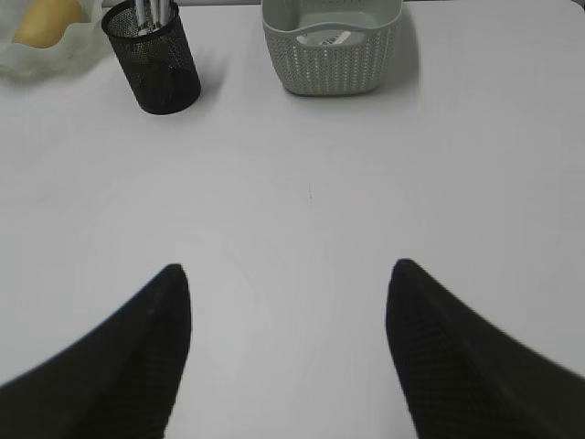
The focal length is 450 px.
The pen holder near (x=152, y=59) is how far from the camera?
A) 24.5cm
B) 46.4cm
B
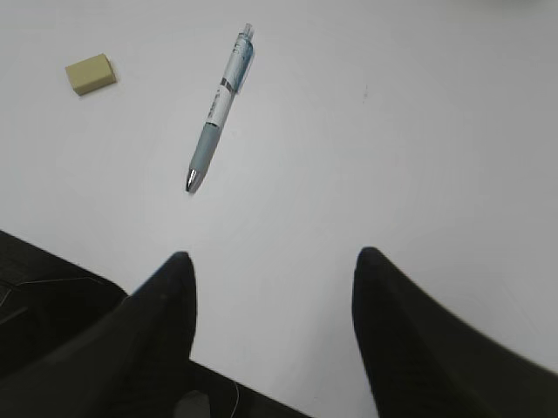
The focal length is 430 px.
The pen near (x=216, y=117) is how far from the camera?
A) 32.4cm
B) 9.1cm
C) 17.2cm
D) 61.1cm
A
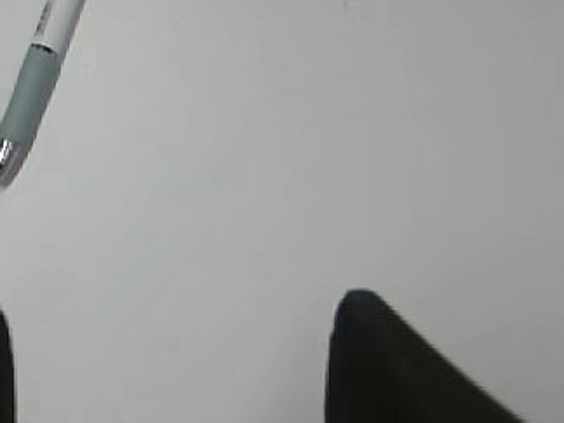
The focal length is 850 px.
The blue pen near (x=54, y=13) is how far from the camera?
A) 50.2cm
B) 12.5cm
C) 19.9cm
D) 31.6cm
D
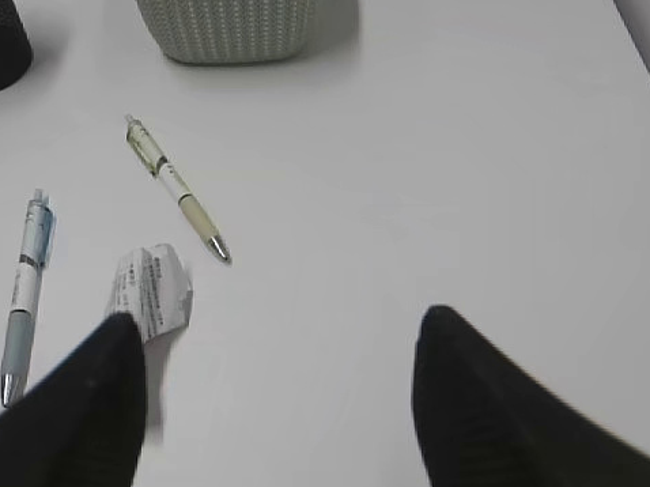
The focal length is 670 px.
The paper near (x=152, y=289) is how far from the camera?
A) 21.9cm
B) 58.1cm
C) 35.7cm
C
